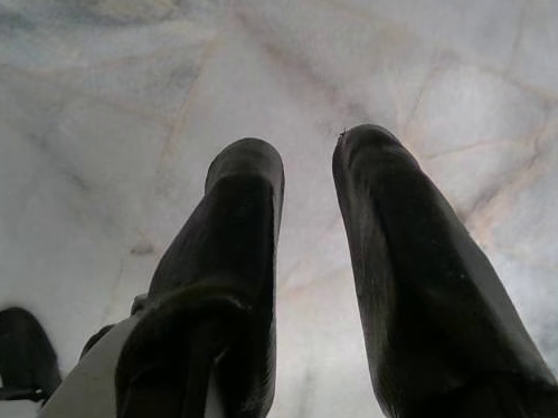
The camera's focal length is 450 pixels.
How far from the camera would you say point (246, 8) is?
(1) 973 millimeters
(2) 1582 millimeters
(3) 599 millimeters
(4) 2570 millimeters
3
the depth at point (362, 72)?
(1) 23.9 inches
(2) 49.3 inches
1
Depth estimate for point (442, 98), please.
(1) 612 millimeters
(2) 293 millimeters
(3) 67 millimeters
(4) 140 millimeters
1
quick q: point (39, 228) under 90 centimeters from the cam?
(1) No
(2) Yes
2
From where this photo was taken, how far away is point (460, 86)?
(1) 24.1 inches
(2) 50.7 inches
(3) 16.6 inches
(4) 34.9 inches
1
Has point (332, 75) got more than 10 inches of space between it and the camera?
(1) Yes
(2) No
1
